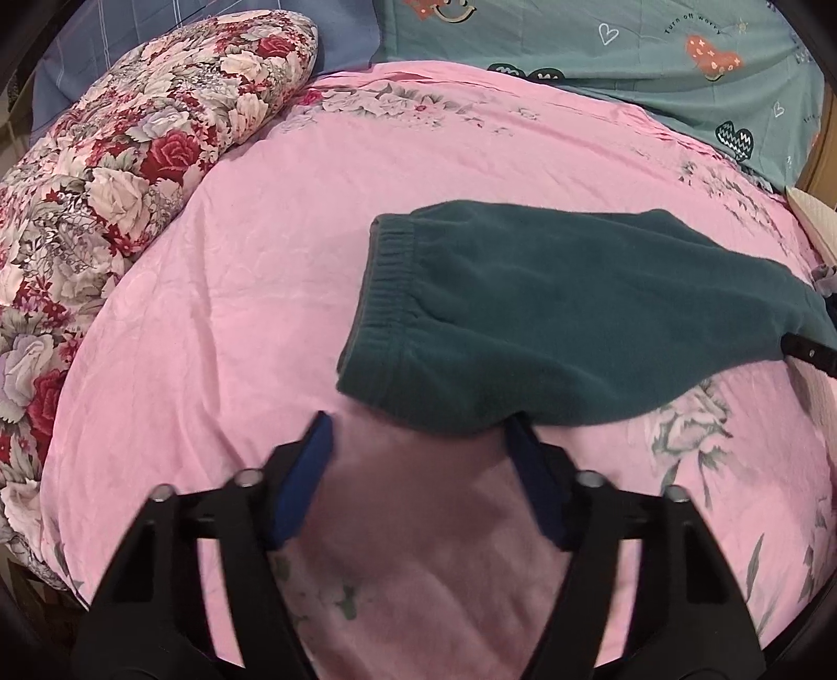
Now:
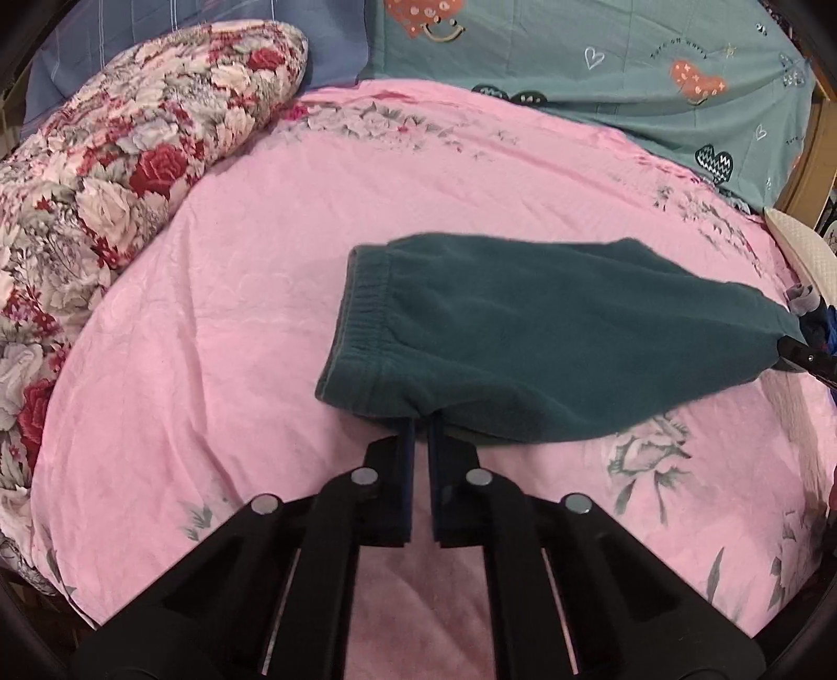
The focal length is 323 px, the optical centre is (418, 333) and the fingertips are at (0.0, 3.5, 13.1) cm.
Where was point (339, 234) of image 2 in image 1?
[360, 207]
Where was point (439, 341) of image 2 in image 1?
[468, 308]
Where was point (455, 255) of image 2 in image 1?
[483, 220]
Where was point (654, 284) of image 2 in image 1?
[685, 255]
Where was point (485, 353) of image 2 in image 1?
[516, 324]
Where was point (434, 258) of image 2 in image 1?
[462, 224]
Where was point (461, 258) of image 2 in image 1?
[490, 224]
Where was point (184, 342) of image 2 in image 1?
[198, 322]
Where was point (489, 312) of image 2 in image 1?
[521, 279]
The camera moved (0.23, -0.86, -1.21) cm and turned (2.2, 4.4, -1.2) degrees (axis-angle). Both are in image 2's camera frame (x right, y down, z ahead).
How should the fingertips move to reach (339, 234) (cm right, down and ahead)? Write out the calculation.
Same point in image 1: (360, 207)
Lens distortion: too large to triangulate
Estimated depth: about 23.0 cm
Right of the camera: about -5.9 cm
Down from the camera: about -7.5 cm
From the fingertips = (right, down, depth) - fingertips = (-5.9, -7.5, 23.0) - (0.0, 3.5, 13.1) = (-5.9, -11.0, 9.9) cm
Between the fingers? no
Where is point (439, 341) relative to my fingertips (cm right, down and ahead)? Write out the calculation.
Same point in image 1: (468, 308)
Lens distortion: small
Corrected for the turn = (468, 308) rotated by (-2.2, -4.4, 1.2) degrees = (443, 321)
Shift in y = 321 - 341 = -20 px
Pixels from centre = 321 - 333 = -12 px
Depth = (focal length * move down - pixels from centre * move ahead) / shift = (323 * (-0.86) - (-12) * (-1.21)) / (-20) = (-277.78 - 14.52) / (-20) = -292.3 / (-20) = 14.6 cm
Right of the camera = (x - centre x) * depth / focal length = (439 - 418) * 14.6 / 323 = 0.9 cm
Down from the camera = (y - centre y) * depth / focal length = (341 - 333) * 14.6 / 323 = 0.4 cm
From the fingertips = (right, down, depth) - fingertips = (0.9, 0.4, 14.6) - (0.0, 3.5, 13.1) = (0.9, -3.1, 1.5) cm
Between the fingers? no
